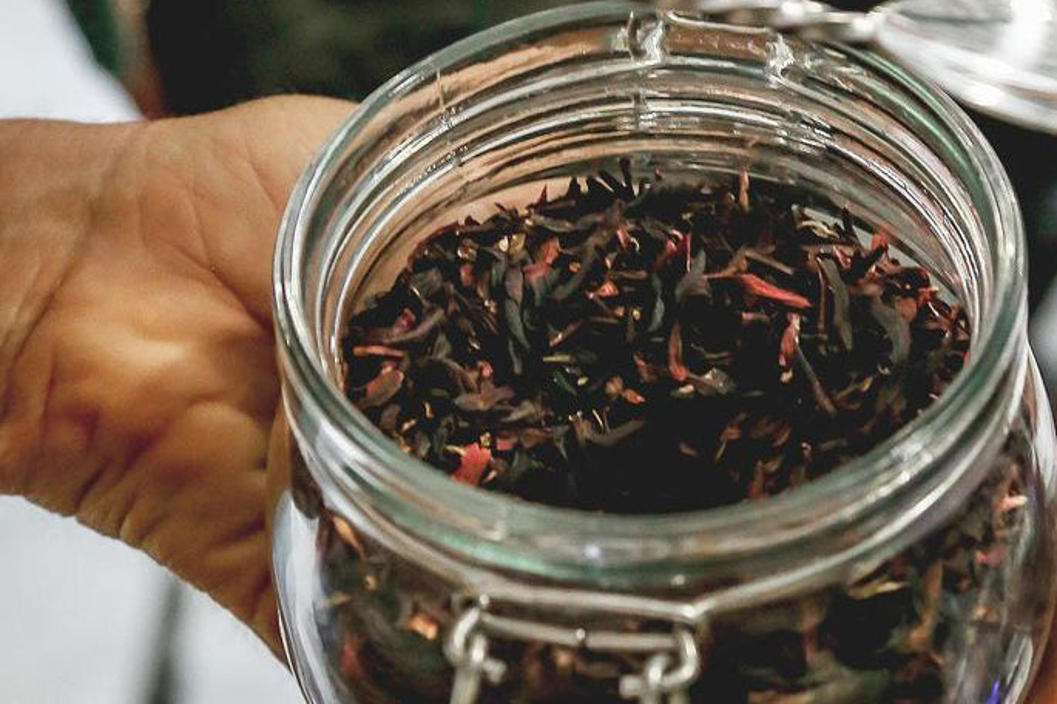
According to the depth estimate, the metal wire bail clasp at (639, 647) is 36.1 cm from the camera.
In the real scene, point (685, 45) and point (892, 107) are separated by 4.1 cm, point to point.
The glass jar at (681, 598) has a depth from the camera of 36.0 cm.
